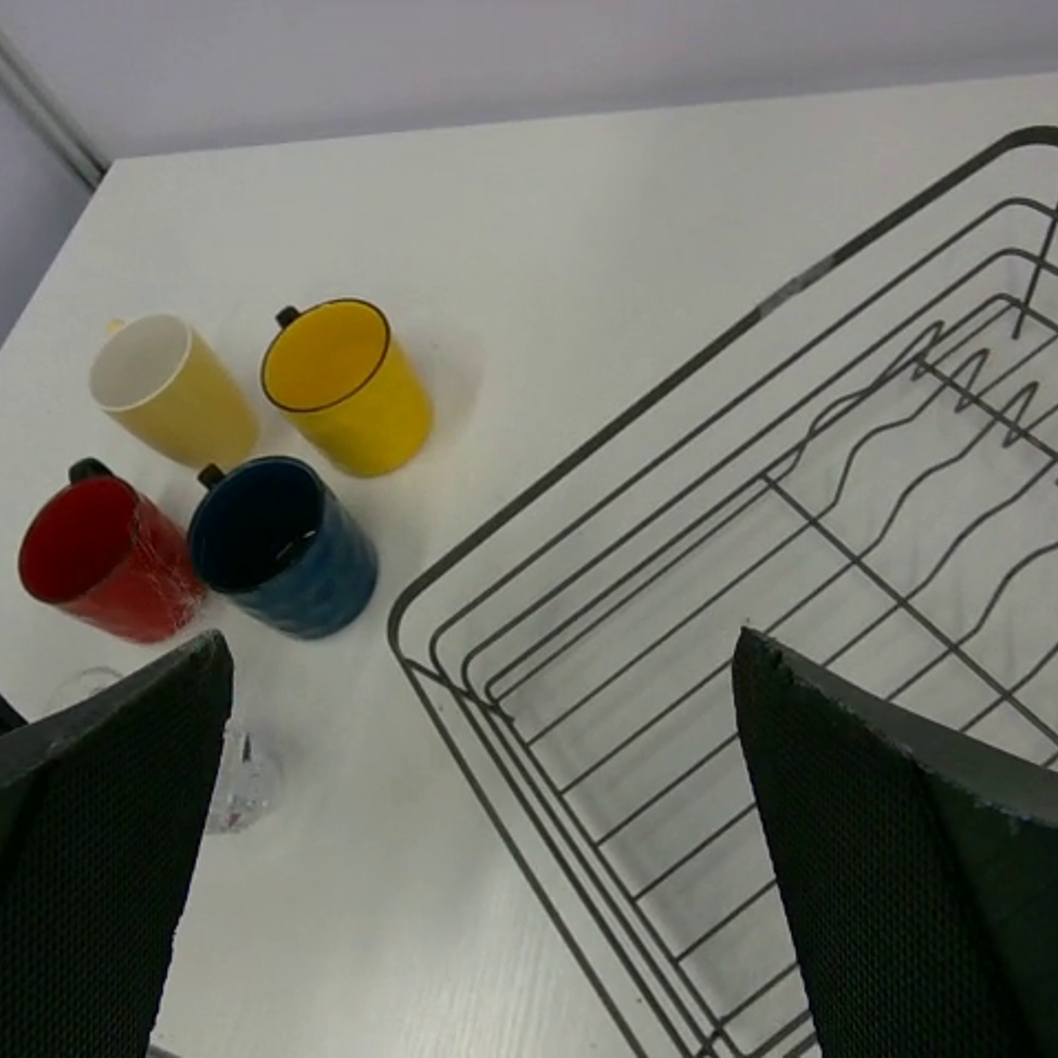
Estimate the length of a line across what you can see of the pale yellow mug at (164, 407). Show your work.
Real size ≈ 7.7 cm
Opposite edges: (134, 438), (217, 355)
Size in the image = √((217 - 134)² + (438 - 355)²) = 117 px
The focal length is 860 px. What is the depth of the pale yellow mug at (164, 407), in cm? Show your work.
Distance = focal length · real size / size in the image = 860 · 7.7 / 117 = 56.6 cm
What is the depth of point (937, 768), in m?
0.085
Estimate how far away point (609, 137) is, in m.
0.665
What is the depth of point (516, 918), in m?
0.425
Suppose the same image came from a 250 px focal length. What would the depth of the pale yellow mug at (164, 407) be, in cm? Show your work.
Distance = focal length · real size / size in the image = 250 · 7.7 / 117 = 16.5 cm
